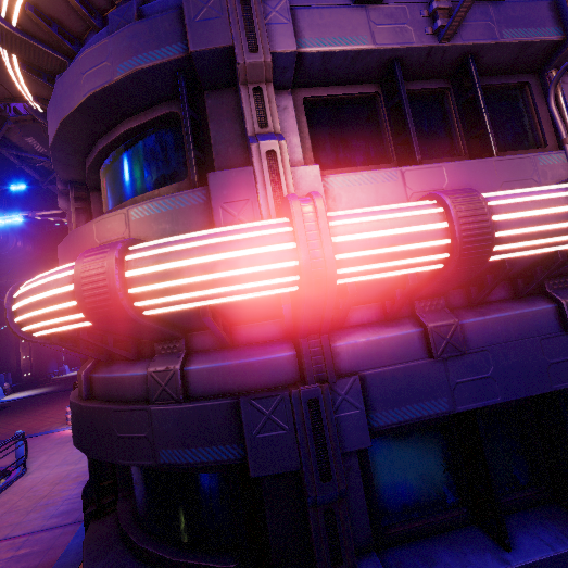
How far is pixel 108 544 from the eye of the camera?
5.41 meters

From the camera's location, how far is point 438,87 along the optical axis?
206 inches

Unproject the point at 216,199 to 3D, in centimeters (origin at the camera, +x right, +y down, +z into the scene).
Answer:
(-75, -94, 374)

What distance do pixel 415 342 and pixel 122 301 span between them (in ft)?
10.7

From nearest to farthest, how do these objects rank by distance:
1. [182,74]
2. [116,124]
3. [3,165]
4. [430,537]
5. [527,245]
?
[527,245]
[182,74]
[430,537]
[116,124]
[3,165]

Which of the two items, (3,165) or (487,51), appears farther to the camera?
(3,165)

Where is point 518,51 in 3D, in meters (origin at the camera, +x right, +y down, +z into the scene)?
(3.46, -3.45, 5.10)

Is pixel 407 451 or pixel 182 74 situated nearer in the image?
pixel 182 74

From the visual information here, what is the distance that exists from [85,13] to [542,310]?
286 inches

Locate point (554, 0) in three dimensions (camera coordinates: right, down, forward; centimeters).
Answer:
(402, -423, 511)

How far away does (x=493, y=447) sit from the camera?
16.5ft

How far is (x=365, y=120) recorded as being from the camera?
5174 mm

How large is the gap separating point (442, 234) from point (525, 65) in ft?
13.5

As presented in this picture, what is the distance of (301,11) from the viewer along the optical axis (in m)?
4.36

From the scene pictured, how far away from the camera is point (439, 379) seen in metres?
4.23

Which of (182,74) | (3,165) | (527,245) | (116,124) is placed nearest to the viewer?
(527,245)

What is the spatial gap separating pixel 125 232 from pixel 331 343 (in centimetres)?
280

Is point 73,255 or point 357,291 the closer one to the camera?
point 357,291

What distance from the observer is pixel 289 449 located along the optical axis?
11.8 ft

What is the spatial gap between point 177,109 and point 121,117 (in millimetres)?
930

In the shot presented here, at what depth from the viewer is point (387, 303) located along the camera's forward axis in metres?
4.25

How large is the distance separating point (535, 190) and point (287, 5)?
3674 millimetres

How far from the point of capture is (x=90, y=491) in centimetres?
678
